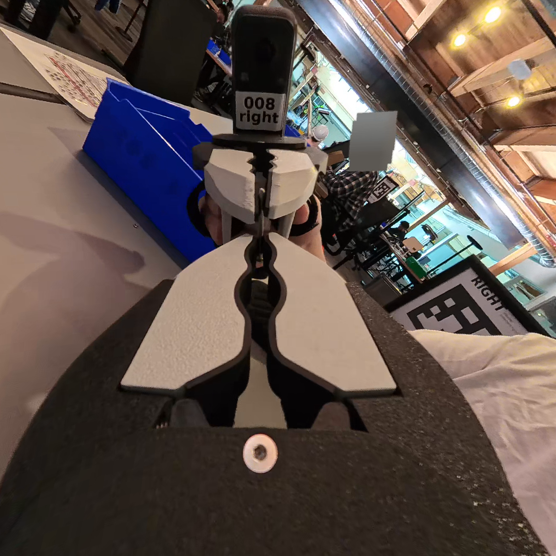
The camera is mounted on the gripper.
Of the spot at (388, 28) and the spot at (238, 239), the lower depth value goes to the spot at (238, 239).
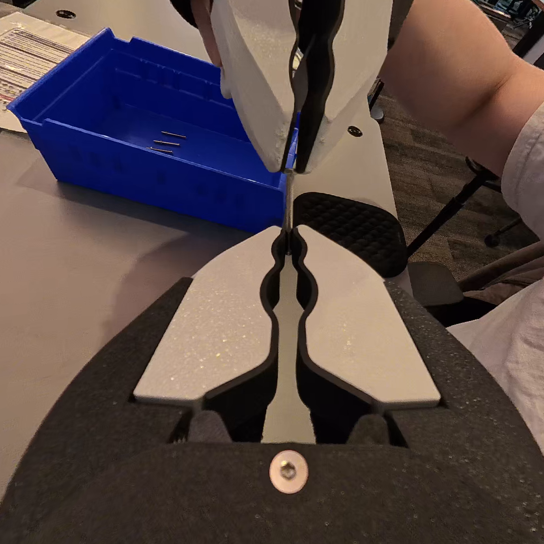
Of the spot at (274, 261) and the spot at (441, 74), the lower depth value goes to the spot at (274, 261).
